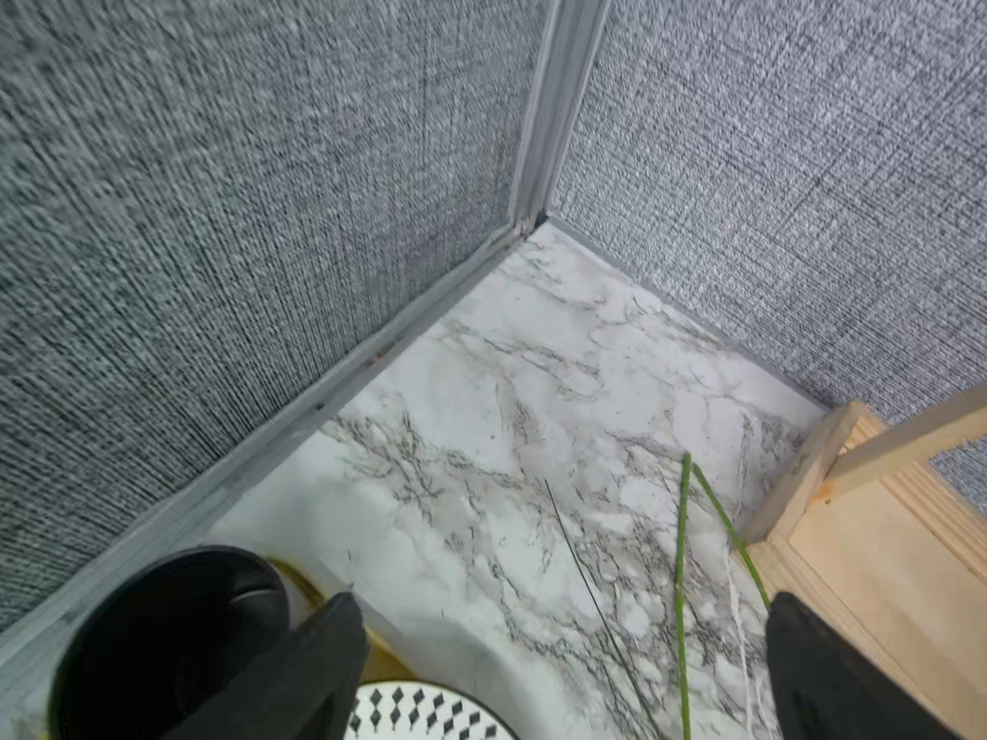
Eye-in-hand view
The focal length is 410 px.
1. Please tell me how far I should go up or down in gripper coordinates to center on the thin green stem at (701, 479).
7.1 in down.
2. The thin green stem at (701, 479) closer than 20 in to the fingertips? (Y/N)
Y.
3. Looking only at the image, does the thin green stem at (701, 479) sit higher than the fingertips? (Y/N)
Y.
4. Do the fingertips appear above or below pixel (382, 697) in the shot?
Above.
